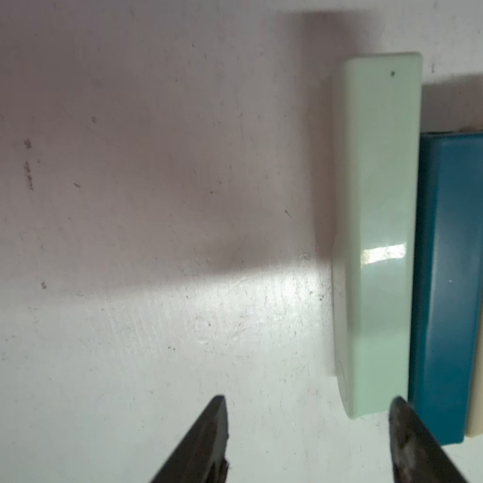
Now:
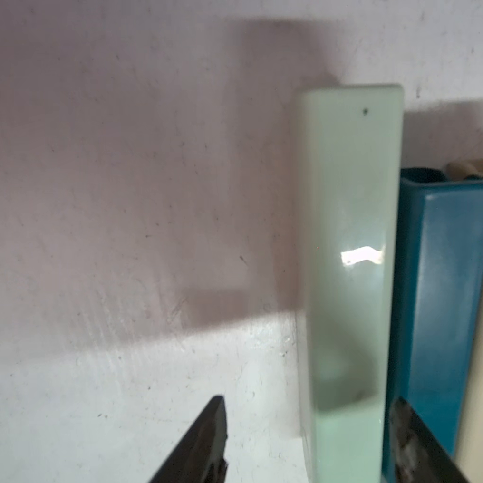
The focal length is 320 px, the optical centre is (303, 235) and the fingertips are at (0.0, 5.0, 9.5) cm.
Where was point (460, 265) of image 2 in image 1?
[471, 206]
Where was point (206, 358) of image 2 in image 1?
[257, 299]
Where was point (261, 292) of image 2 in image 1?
[302, 242]
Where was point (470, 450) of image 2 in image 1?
out of view
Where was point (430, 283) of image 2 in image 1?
[446, 222]
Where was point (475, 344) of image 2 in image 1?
out of view
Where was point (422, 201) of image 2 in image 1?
[438, 149]
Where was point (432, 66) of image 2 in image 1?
[444, 45]
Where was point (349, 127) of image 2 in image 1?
[380, 87]
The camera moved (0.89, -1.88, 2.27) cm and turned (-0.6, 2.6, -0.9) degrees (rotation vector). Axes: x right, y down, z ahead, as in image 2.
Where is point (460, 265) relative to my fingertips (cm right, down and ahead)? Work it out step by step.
In image 1: (471, 206)
Lens distortion: small
With the camera's turn undone = (471, 206) rotated by (0.6, -2.6, 0.9) degrees = (453, 206)
Disparity in y = 206 − 265 = -59 px
Pixels from centre = 206 − 235 = -29 px
Depth = (focal length × move down − pixels from centre × move ahead) / disparity = (320 × (-1.88) − (-29) × 2.27) / (-59) = (-601.6 − (-65.83)) / (-59) = -535.77 / (-59) = 9.1 cm
Right of the camera = (x − centre x) × depth / focal length = (460 − 303) × 9.1 / 320 = 4.5 cm
Down from the camera = (y − centre y) × depth / focal length = (265 − 235) × 9.1 / 320 = 0.9 cm
From the fingertips = (right, down, depth) − fingertips = (4.5, 0.9, 9.1) − (0.0, 5.0, 9.5) = (4.5, -4.1, -0.4) cm
Would closing now pinch that exact spot? no
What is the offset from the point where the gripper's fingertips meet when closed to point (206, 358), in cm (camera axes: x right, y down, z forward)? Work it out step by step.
In image 1: (257, 299)
Lens distortion: small
With the camera's turn undone = (257, 299) rotated by (0.6, -2.6, 0.9) degrees = (241, 295)
Disparity in y = 295 − 358 = -63 px
Pixels from centre = 295 − 235 = 60 px
Depth = (focal length × move down − pixels from centre × move ahead) / disparity = (320 × (-1.88) − 60 × 2.27) / (-63) = (-601.6 − 136.2) / (-63) = -737.8 / (-63) = 11.7 cm
Right of the camera ≈ -3.5 cm
Down from the camera ≈ 4.2 cm
From the fingertips = (right, down, depth) − fingertips = (-3.5, 4.2, 11.7) − (0.0, 5.0, 9.5) = (-3.5, -0.8, 2.2) cm
Would closing now pinch that exact spot? no
